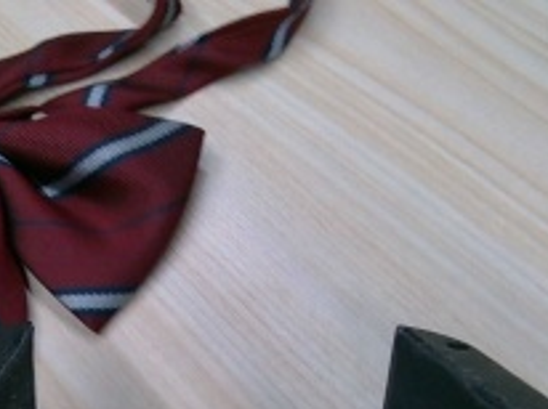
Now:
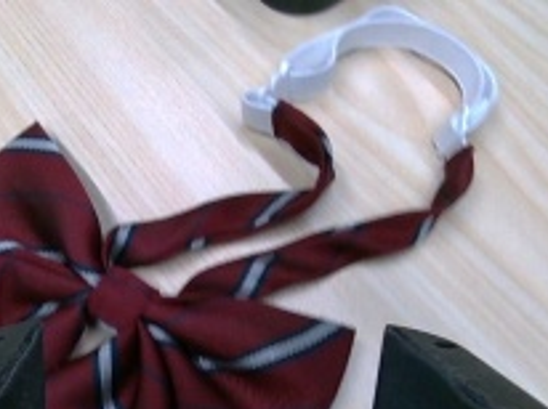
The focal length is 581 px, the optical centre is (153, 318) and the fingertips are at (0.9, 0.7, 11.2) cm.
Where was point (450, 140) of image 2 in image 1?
out of view
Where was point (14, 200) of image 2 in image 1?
out of view
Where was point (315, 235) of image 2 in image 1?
[160, 57]
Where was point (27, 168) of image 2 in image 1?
out of view
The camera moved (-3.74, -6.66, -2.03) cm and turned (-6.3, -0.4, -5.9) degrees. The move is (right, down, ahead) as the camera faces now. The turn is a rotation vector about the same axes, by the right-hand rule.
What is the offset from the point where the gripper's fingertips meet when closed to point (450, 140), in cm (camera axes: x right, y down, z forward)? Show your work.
Same point in image 1: out of view, so can't triangulate
Estimated depth ≈ 18.9 cm
Right of the camera = (x − centre x) × depth / focal length = (450 − 153) × 18.9 / 581 = 9.7 cm
Down from the camera = (y − centre y) × depth / focal length = (140 − 318) × 18.9 / 581 = -5.8 cm
From the fingertips = (right, down, depth) − fingertips = (9.7, -5.8, 18.9) − (0.9, 0.7, 11.2) = (8.8, -6.5, 7.7) cm
Is that point where the fingertips would close? no
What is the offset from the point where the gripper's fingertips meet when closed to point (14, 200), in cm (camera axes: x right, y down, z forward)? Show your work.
Same point in image 1: out of view, so can't triangulate
Estimated depth ≈ 17.8 cm
Right of the camera = (x − centre x) × depth / focal length = (14 − 153) × 17.8 / 581 = -4.3 cm
Down from the camera = (y − centre y) × depth / focal length = (200 − 318) × 17.8 / 581 = -3.6 cm
From the fingertips = (right, down, depth) − fingertips = (-4.3, -3.6, 17.8) − (0.9, 0.7, 11.2) = (-5.2, -4.3, 6.6) cm
Is that point where the fingertips would close? no
